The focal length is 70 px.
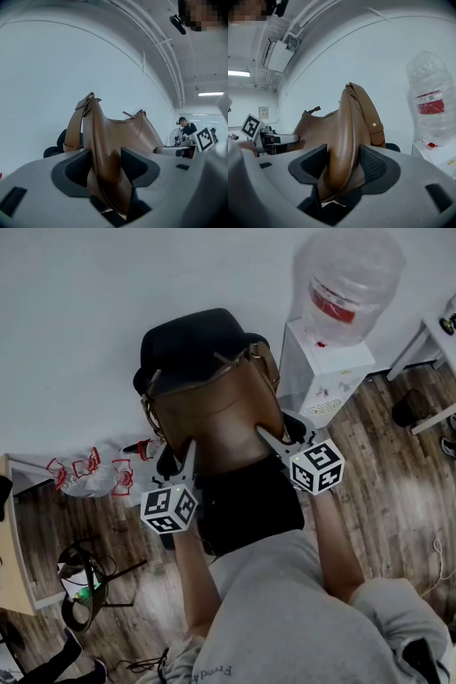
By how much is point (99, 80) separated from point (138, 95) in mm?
623

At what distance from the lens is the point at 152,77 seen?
1319 millimetres

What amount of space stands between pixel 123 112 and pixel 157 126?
120.5 centimetres

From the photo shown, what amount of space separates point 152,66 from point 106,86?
157.1 centimetres

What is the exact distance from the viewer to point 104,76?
0.619 metres

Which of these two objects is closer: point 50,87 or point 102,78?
point 50,87

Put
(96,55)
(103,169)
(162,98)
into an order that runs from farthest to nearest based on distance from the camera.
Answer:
(162,98) > (96,55) > (103,169)

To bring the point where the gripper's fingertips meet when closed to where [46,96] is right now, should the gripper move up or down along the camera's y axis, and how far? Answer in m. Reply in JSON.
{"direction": "up", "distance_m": 0.183}

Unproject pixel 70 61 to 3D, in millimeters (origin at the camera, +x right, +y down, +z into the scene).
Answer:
(-362, -462, 414)

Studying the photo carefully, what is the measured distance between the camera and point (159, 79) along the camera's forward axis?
1685 millimetres

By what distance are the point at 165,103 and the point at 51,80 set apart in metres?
2.546

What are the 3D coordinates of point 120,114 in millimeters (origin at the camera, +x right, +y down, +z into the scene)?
(72, 7, 744)

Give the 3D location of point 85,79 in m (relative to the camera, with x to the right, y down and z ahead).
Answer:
(-0.237, -0.302, 0.509)

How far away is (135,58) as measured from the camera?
978 millimetres

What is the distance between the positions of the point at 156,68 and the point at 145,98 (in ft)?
4.424

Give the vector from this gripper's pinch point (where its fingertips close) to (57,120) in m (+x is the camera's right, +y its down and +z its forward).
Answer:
(-0.399, -0.010, 0.273)

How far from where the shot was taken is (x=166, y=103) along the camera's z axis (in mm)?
1986

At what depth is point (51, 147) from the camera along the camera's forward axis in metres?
0.306

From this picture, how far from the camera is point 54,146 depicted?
35.6 centimetres

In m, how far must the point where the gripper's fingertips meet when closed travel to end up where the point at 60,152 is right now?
0.468

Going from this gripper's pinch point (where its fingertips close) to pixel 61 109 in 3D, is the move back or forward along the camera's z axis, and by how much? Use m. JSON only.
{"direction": "forward", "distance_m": 0.291}

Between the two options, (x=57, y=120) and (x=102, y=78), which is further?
(x=102, y=78)

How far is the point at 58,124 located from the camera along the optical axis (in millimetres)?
390

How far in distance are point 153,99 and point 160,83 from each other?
2.827 feet

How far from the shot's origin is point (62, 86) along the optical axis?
398 millimetres

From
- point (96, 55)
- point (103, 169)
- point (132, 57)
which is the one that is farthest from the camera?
point (132, 57)

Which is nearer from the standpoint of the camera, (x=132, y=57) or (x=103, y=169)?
(x=103, y=169)
